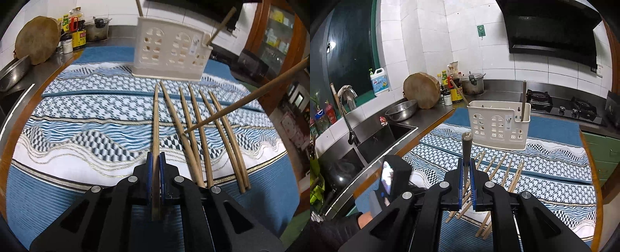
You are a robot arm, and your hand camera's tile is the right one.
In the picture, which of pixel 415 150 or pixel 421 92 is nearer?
pixel 415 150

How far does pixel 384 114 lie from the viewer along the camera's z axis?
2.675 ft

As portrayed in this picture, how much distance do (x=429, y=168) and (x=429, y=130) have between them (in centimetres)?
27.6

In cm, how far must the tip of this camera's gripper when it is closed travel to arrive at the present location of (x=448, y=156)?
27.7

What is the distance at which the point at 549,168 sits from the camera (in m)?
0.269

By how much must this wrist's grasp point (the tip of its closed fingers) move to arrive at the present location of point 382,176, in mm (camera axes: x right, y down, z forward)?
(-150, 44, 39)

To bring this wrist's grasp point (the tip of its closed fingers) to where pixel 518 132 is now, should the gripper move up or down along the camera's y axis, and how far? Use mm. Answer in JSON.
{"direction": "up", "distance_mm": 33}

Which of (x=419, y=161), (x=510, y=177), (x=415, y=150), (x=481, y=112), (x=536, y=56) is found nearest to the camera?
(x=510, y=177)

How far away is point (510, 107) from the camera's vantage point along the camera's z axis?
359 millimetres

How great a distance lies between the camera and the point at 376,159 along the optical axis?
0.450 m

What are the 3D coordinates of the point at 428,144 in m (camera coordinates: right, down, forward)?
(-0.146, 0.050, 0.467)

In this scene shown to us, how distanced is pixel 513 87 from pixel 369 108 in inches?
50.88

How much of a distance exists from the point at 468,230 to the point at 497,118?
0.980ft

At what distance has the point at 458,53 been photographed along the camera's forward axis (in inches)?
42.92

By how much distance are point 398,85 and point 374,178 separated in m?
0.887

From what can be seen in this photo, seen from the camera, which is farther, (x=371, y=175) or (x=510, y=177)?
(x=371, y=175)

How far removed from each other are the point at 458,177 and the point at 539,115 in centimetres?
68.7

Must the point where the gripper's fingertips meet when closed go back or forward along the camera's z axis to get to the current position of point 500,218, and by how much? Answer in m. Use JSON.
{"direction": "back", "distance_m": 0.082}

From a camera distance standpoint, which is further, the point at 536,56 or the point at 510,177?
the point at 536,56

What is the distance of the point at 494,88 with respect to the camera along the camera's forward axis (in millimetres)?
1122

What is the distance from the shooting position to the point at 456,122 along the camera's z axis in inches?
23.54

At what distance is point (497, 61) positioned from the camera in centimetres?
97.1

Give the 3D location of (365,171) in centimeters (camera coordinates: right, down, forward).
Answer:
(-44.7, 17.7, 38.0)

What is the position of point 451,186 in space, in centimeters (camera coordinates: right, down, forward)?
(-0.9, 3.9, 8.0)

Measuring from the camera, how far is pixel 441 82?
0.962m

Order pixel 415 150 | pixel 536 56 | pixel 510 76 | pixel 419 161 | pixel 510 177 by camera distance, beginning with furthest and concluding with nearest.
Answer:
pixel 510 76 → pixel 536 56 → pixel 415 150 → pixel 419 161 → pixel 510 177

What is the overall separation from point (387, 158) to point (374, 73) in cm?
104.9
